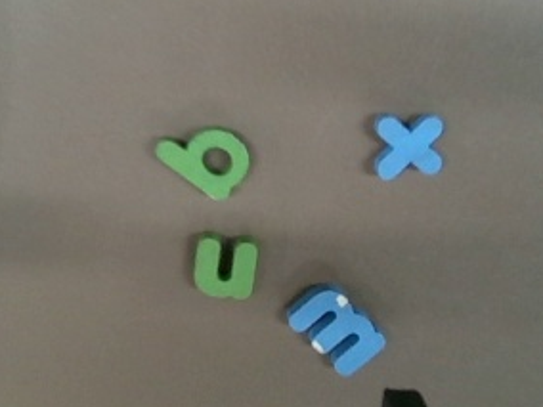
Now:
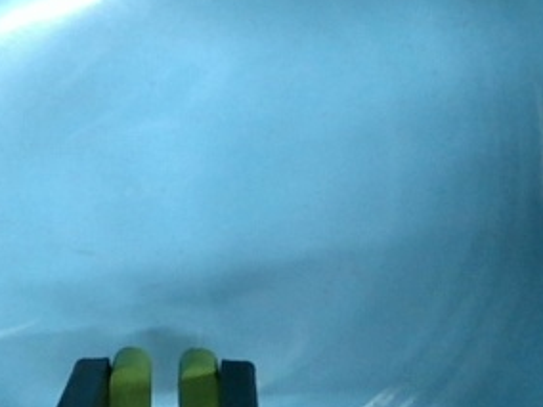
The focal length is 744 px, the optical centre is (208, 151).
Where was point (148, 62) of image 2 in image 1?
out of view
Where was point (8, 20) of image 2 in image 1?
out of view
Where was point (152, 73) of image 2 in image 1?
out of view
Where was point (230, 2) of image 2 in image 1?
out of view
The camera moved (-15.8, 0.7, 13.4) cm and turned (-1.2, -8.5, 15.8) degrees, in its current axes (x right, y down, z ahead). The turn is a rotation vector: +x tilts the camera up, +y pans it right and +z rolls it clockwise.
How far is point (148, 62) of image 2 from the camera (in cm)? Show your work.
Same point in image 1: out of view, so can't triangulate
Estimated depth ≈ 15.8 cm
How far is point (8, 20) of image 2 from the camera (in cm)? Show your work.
Same point in image 1: out of view, so can't triangulate
Estimated depth ≈ 15.8 cm
